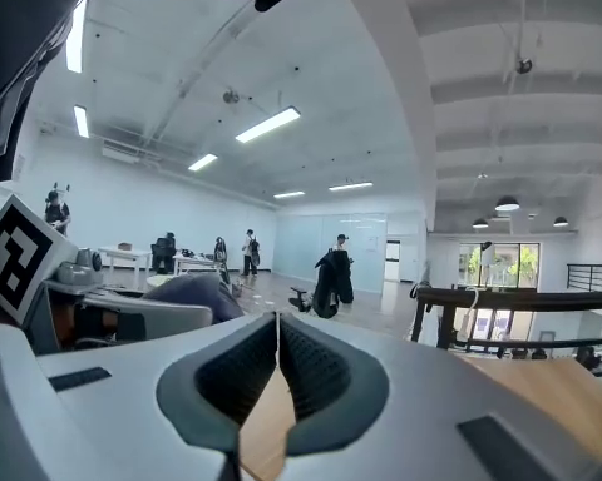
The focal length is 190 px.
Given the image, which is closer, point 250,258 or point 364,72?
point 364,72

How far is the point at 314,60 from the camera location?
190.5cm

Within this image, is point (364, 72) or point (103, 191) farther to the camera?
point (103, 191)

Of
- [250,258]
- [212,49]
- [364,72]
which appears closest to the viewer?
[212,49]

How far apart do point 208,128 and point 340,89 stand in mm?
2880

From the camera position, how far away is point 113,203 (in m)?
3.305

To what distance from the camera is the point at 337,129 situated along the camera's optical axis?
11.442 feet

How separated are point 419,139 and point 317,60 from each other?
1.777 metres

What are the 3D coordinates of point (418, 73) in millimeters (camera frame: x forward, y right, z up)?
(752, 695, 907)

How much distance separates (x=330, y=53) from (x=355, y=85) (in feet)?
2.309

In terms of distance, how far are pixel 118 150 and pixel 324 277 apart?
5.155m

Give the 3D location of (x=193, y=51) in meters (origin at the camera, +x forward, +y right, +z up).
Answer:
(1.482, -1.304, 2.391)

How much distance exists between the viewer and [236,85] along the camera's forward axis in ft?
7.620

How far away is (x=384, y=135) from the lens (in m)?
3.508

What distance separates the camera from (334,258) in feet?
7.248

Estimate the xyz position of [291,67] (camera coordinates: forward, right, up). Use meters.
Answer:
(2.018, -0.065, 2.408)

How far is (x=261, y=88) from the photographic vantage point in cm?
242.2

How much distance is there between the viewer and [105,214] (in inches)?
125.34

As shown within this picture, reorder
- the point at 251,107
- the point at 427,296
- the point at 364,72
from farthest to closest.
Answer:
the point at 251,107 > the point at 364,72 > the point at 427,296

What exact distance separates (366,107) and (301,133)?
1.470 meters

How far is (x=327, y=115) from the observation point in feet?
10.097

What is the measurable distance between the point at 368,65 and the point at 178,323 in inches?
125.09

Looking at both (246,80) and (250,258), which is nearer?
(246,80)
